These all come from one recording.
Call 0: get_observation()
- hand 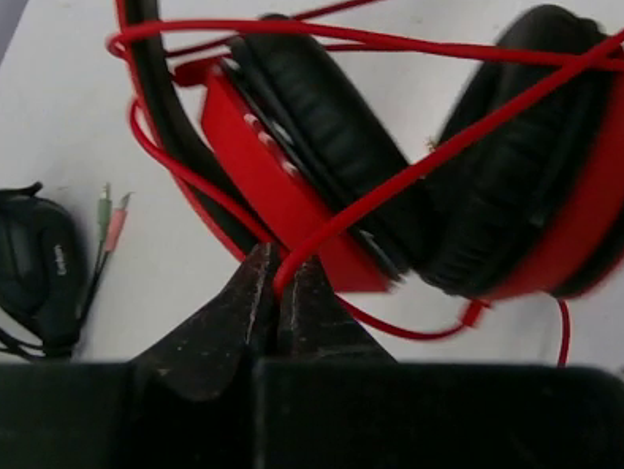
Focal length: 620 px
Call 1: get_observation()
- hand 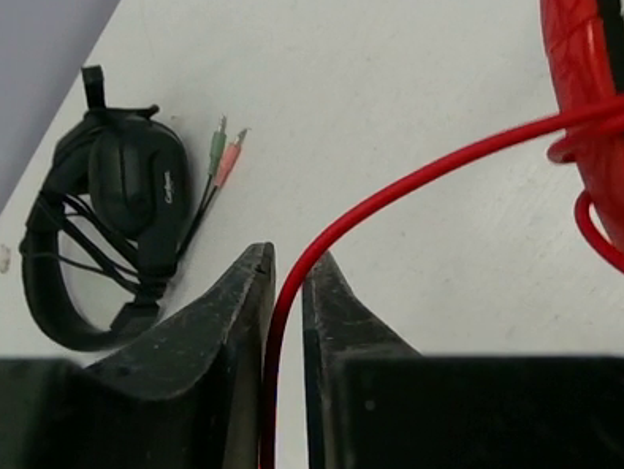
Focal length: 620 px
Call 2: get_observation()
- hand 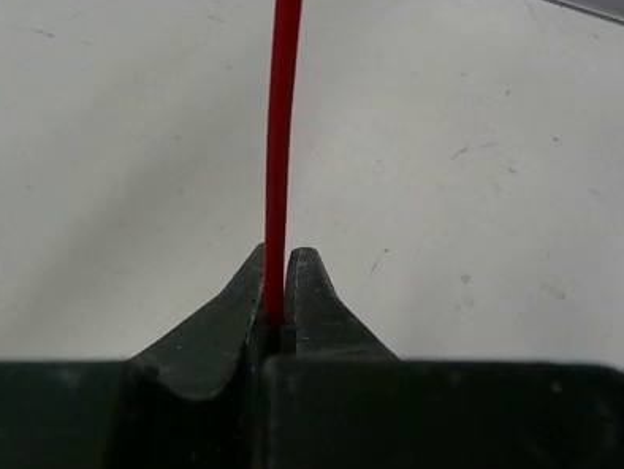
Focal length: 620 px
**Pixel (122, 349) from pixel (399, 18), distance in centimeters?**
approximately 35.9 cm

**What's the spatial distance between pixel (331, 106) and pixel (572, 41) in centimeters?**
approximately 23.3 cm

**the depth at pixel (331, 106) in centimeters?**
approximately 44.5 cm

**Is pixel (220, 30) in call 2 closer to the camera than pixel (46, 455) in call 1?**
no

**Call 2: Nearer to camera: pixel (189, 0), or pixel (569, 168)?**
pixel (569, 168)

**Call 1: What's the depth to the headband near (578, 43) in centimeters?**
approximately 10.9 cm

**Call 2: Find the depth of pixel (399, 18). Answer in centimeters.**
approximately 52.1 cm

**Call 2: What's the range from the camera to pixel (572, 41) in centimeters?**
approximately 52.0 cm

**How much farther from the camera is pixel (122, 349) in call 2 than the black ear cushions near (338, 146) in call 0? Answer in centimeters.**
16.0 cm

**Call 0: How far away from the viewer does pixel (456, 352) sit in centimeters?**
approximately 33.6 cm

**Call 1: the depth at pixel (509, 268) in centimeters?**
approximately 32.2 cm

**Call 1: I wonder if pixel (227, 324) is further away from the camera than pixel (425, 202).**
no

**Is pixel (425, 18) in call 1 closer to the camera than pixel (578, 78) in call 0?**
no

